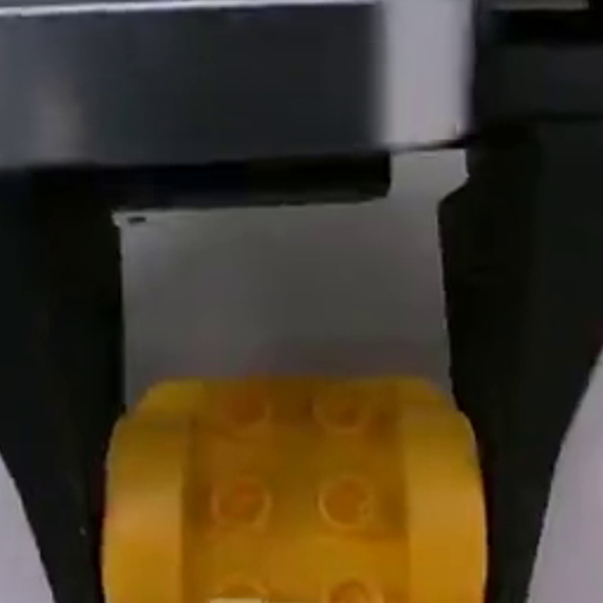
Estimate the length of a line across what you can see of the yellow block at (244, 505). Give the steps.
True size: about 5.3 cm
Edge pixels: (108, 508), (481, 500)
Size in the image = sqrt((481 - 108)^2 + (508 - 500)^2) = 373 px
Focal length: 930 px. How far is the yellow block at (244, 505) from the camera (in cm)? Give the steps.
Distance from the camera = focal length * true size / size in the image = 930 * 5.3 / 373 = 13.2 cm
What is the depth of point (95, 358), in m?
0.13
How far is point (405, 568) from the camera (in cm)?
13.6
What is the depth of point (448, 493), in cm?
13.3
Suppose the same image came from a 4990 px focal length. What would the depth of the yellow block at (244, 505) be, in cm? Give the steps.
Distance from the camera = focal length * true size / size in the image = 4990 * 5.3 / 373 = 70.9 cm
